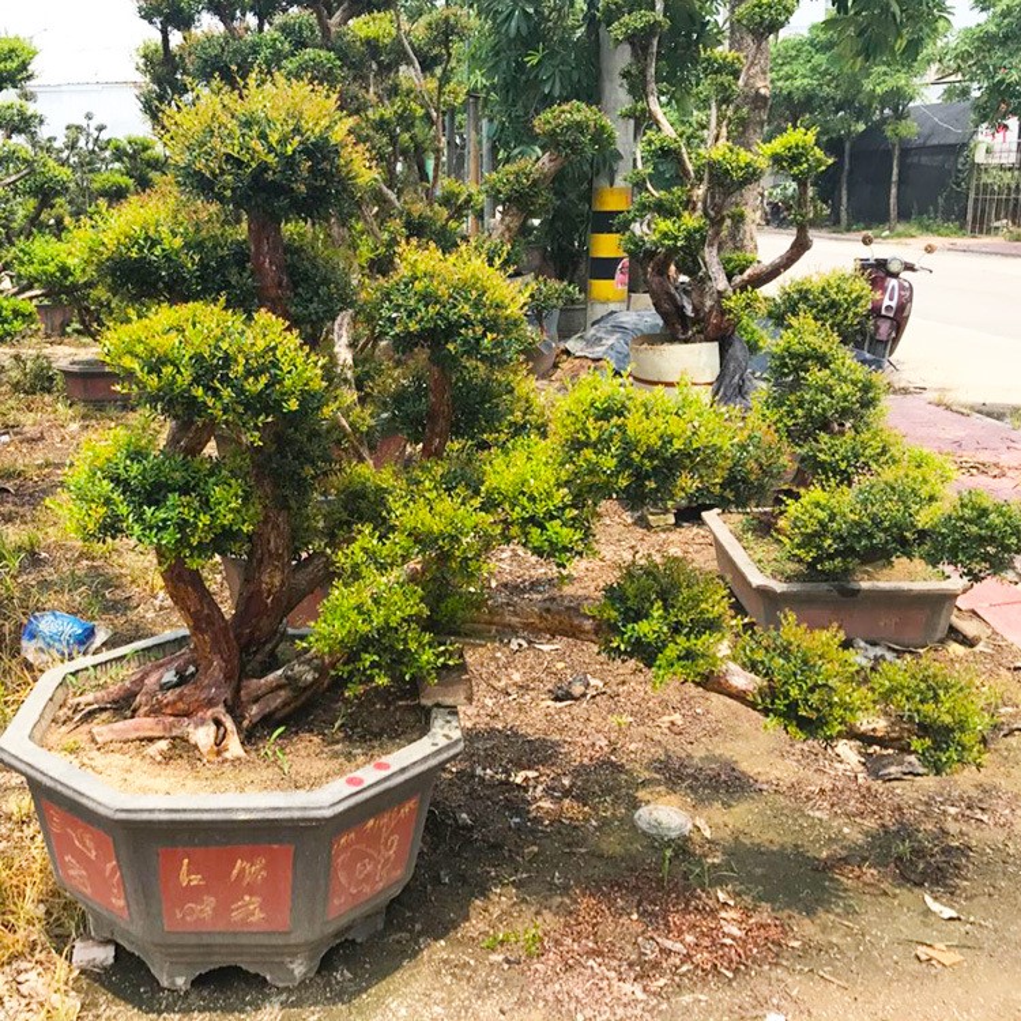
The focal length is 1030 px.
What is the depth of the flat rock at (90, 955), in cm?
277.1
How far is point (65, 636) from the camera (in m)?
4.336
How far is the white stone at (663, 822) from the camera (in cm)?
347.7
